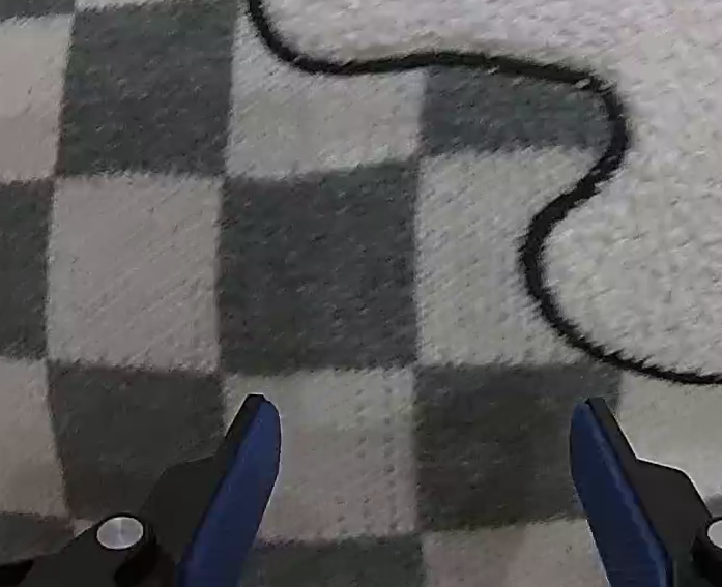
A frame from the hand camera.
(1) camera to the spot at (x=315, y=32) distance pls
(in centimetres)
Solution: 14.1 centimetres.
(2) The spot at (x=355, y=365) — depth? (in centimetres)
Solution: 14.4 centimetres.
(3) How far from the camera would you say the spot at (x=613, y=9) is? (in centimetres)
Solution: 13.5 centimetres.
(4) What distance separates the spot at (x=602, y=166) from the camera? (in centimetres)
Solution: 13.8 centimetres.
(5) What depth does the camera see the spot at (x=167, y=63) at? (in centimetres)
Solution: 14.5 centimetres.
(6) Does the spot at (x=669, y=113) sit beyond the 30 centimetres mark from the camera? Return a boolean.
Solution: False
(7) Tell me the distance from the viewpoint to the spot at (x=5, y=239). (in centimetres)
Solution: 15.0 centimetres.
